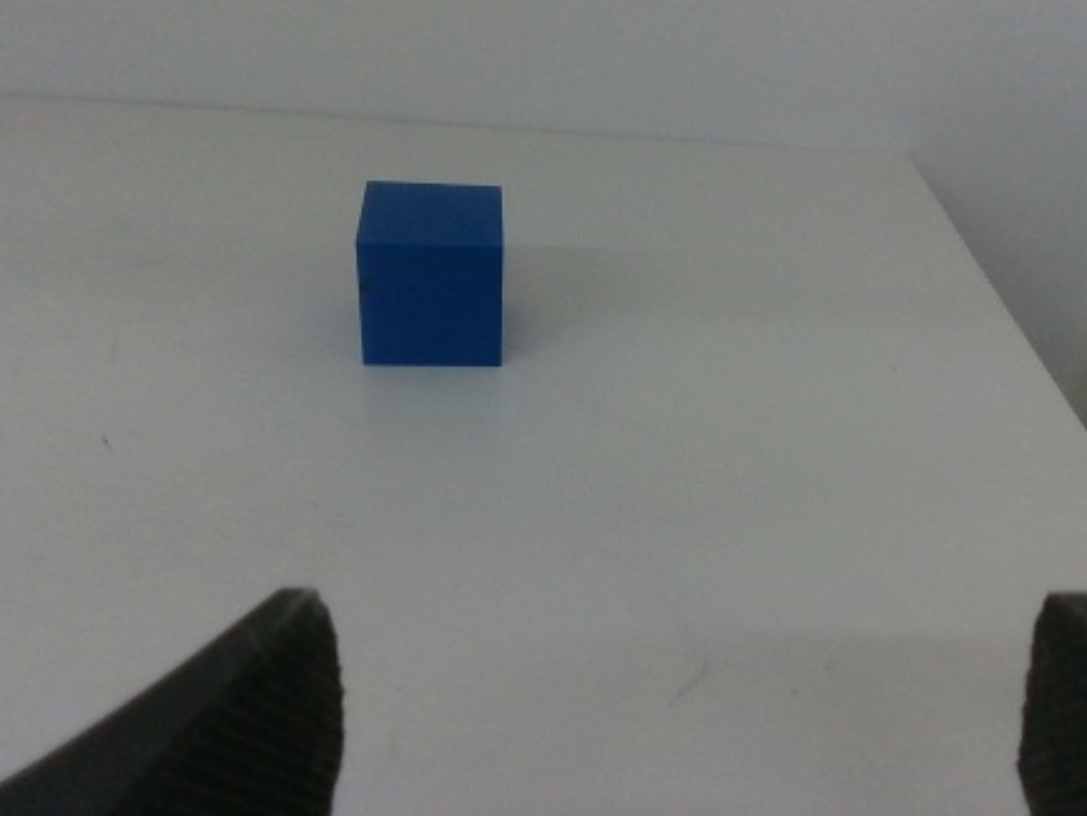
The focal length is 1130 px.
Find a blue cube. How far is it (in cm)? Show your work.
Pixel: (433, 224)
Opposite edges: (360, 273), (500, 273)
Span in the image = 500 - 360 = 140 px
True span ≈ 5.0 cm
Depth = focal length · true span / span in the image = 1130 · 5.0 / 140 = 40.4 cm
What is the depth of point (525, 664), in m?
0.305
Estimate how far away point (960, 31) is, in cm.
62.7
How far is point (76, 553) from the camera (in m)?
0.326
